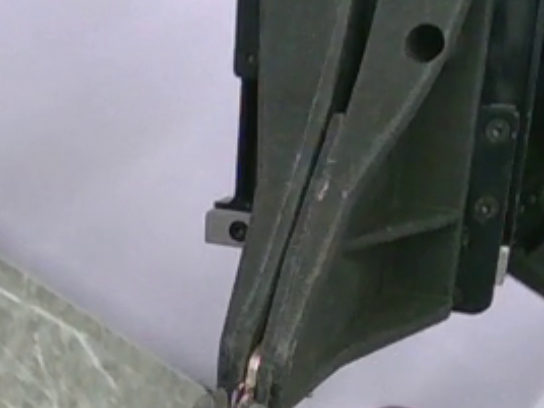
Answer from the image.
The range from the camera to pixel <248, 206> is 23 centimeters.
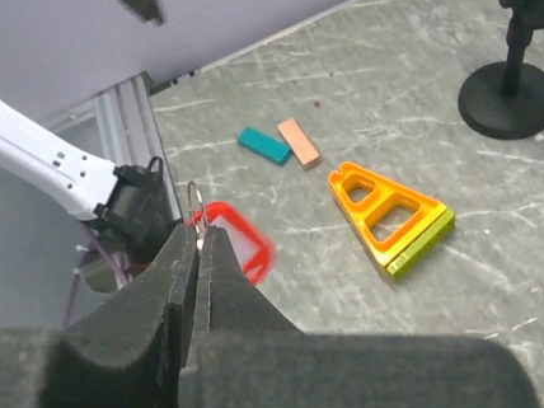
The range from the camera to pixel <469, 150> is 68 centimeters.
